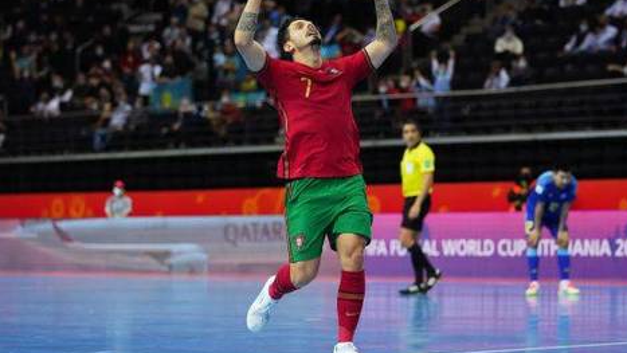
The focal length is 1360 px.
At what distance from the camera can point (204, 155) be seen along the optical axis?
99.8 feet

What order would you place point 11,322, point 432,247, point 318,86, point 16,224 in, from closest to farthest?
1. point 318,86
2. point 11,322
3. point 432,247
4. point 16,224

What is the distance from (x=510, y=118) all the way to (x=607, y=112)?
6.37 feet

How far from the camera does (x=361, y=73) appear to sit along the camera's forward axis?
9451 mm

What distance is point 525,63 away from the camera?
26695 mm

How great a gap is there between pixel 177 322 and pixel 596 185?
13267 mm

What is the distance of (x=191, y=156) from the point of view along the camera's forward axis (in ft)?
101

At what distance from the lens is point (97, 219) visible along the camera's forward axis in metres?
28.9

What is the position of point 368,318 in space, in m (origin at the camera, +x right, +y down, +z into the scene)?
(0.55, 1.42, 13.63)

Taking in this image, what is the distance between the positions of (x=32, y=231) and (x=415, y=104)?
880 cm

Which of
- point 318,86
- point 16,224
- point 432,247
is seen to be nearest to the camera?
point 318,86

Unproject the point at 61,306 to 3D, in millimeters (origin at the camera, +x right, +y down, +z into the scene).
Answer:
(-2960, 1527, 16028)

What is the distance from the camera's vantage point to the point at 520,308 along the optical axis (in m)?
15.4

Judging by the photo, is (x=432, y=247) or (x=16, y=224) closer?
(x=432, y=247)

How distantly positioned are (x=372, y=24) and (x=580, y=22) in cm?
541

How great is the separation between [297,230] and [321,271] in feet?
53.6

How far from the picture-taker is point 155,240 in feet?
91.6

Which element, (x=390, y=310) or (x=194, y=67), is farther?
(x=194, y=67)

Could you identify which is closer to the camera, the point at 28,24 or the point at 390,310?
the point at 390,310

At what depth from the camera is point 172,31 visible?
34.4 metres

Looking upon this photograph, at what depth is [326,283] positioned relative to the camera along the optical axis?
22.2 meters

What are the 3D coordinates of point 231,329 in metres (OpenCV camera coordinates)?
(-0.74, 1.38, 12.33)

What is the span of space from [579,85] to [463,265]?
154 inches
